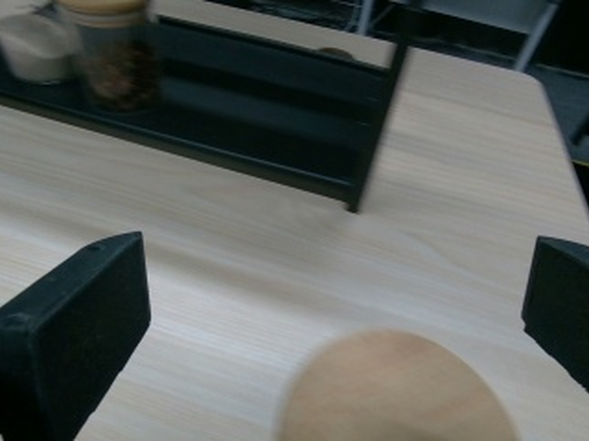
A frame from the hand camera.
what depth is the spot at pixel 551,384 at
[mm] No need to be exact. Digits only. 211
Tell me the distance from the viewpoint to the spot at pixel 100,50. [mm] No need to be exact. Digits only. 287
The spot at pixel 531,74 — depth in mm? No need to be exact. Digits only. 2026
